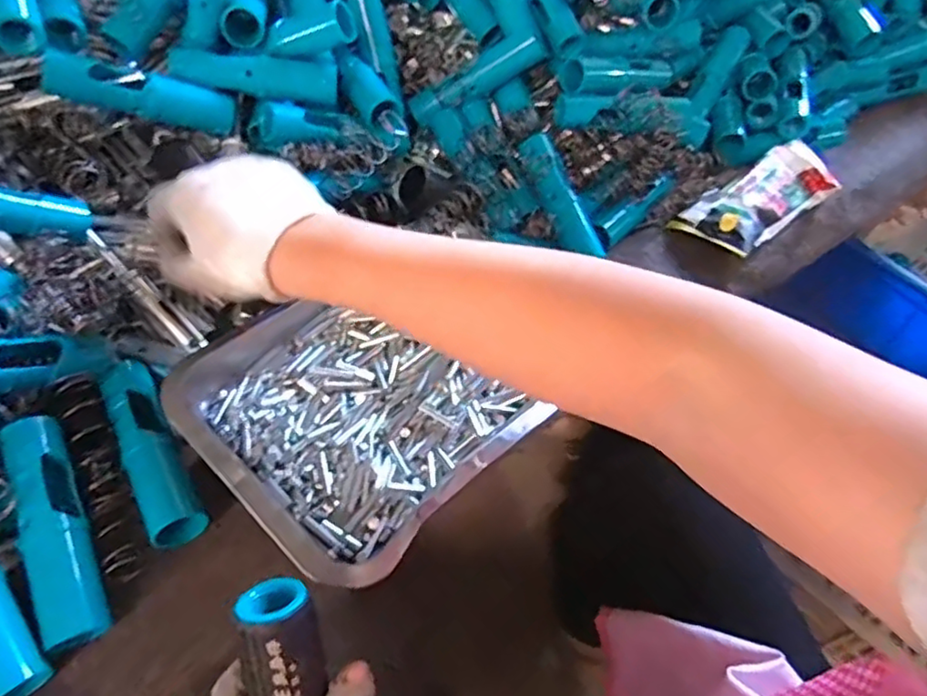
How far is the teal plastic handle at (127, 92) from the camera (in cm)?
44.7
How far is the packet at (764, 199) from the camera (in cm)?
57.8
